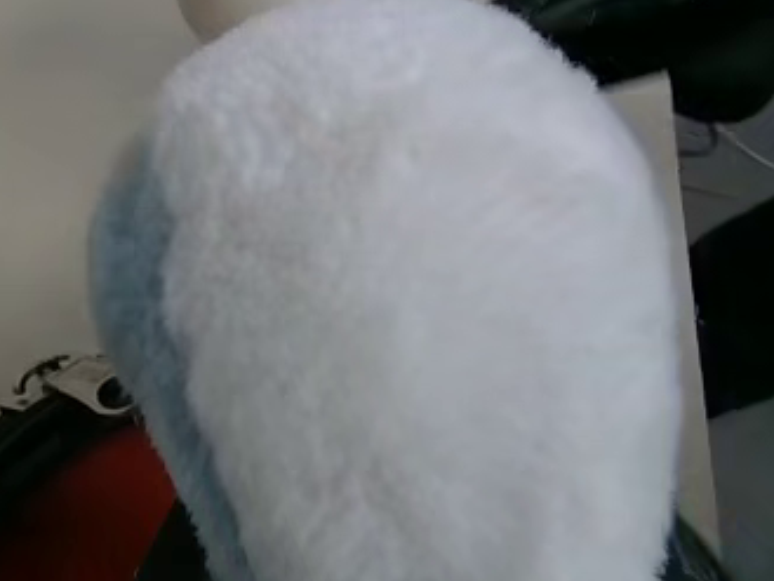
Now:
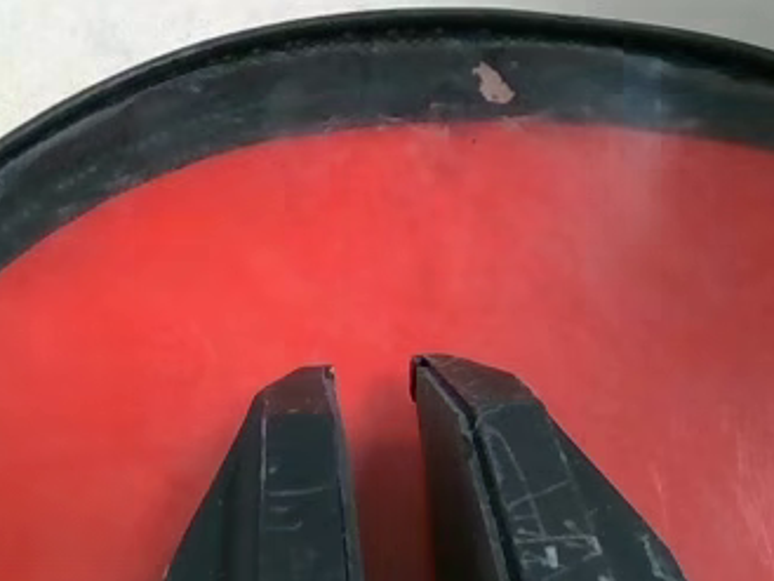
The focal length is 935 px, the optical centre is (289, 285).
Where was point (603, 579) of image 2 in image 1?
on the gripper
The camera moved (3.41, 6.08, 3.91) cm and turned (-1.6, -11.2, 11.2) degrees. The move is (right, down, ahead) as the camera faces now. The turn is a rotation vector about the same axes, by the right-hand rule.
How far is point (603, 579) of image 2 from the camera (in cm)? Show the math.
Match in image 1: it moves with the camera, so can't triangulate
Depth by eye ≈ 6.5 cm
